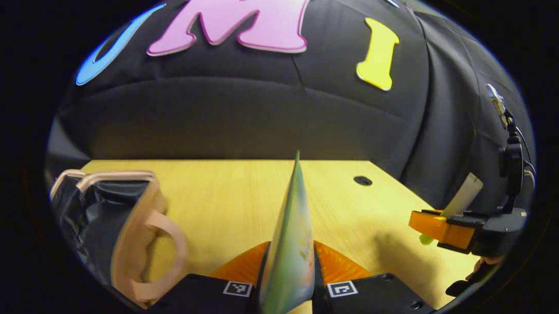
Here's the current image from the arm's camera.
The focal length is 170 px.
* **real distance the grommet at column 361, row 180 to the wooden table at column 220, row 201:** 364 millimetres
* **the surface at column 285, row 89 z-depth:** 332 millimetres
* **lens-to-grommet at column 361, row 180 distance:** 408 millimetres
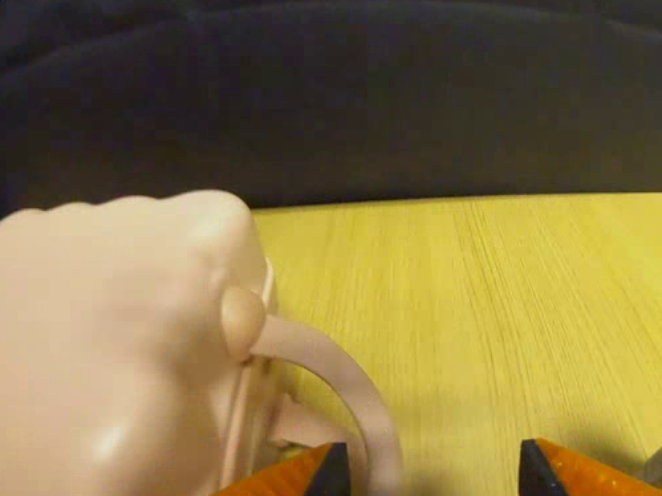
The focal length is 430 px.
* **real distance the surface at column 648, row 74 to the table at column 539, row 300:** 259 millimetres
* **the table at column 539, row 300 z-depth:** 280 millimetres
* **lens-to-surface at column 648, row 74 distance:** 273 millimetres
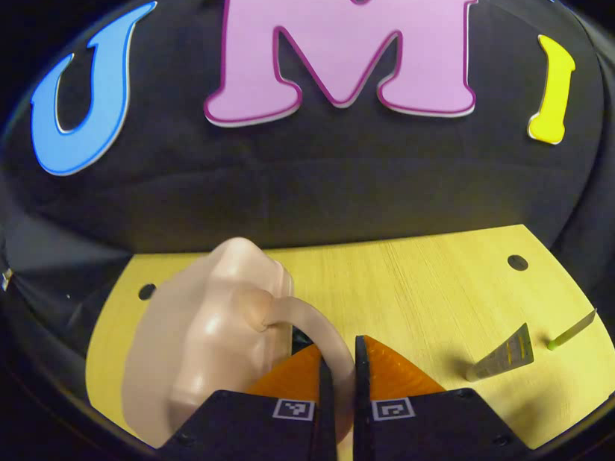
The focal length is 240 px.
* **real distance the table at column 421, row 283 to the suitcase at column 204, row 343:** 360 millimetres
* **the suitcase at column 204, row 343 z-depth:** 114 millimetres
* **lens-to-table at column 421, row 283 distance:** 367 millimetres
